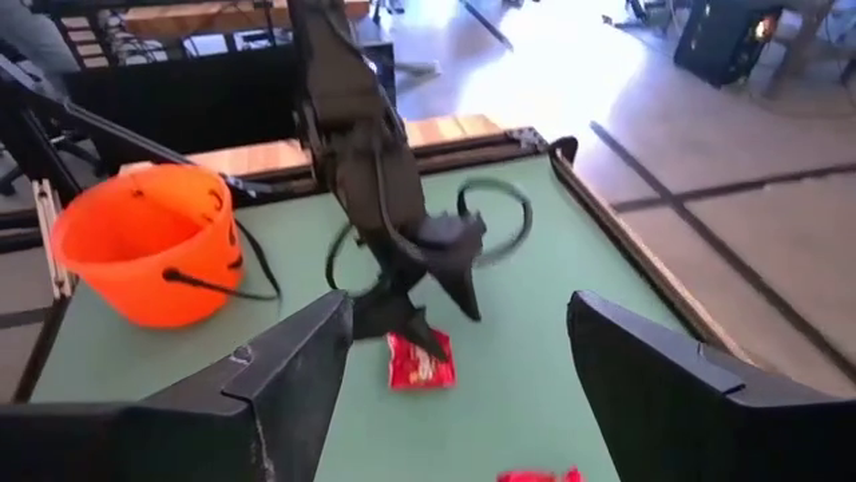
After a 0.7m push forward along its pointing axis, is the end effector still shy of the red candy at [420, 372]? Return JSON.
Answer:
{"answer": false}
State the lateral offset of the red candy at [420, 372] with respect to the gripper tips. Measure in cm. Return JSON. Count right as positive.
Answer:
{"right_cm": -1.7}
